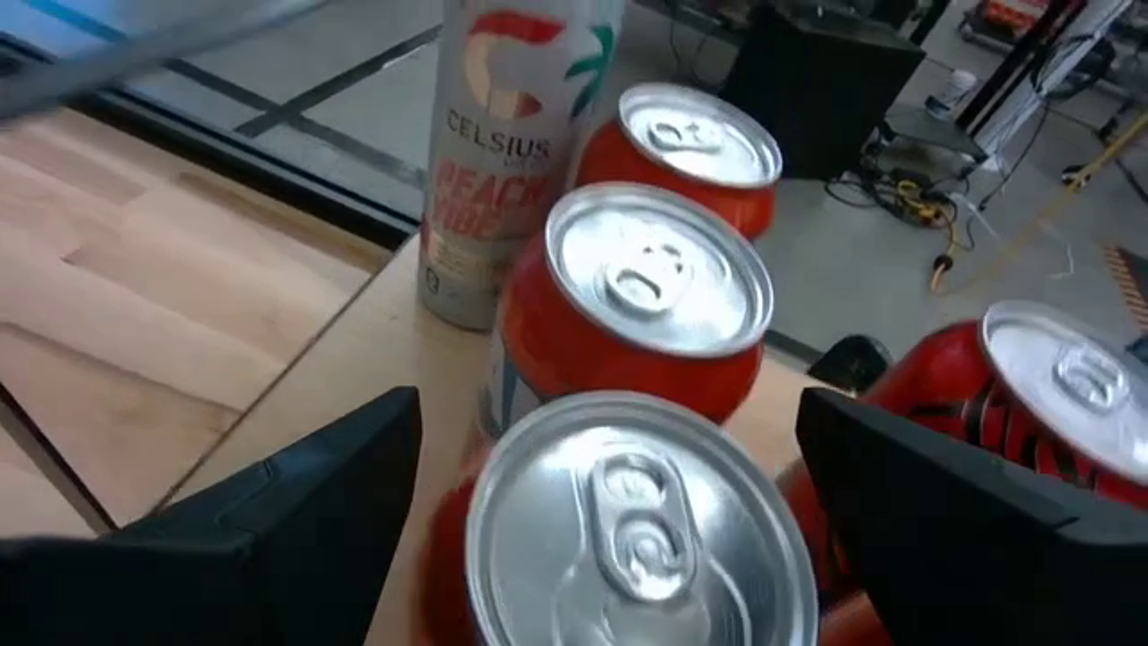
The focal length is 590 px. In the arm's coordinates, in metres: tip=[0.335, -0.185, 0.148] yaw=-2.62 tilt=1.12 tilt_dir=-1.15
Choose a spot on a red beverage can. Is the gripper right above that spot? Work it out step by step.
Red beverage can: pixel (635, 311)
Spot straight below the gripper: (628, 417)
Error right in the image ≈ 0.002 m
Error up in the image ≈ 0.023 m
Image right, in the arm's axes = (cos(yaw), sin(yaw)) = (cos(-2.62), sin(-2.62)) = (-0.867, -0.498)
Image up, in the arm's axes = (-sin(yaw), cos(yaw)) = (0.498, -0.867)
Move = error right * image right + error up * image up = 0.002 * (-0.867, -0.498) + 0.023 * (0.498, -0.867) = (0.010, -0.021) m
New position = tip + move = (0.335, -0.185) + (0.010, -0.021) = (0.345, -0.206) m
Length of the move = sqrt(0.010^2 + (-0.021)^2) = 0.023 m
Lined up (within 0.02 m)? 0.023 >= 0.02, so no
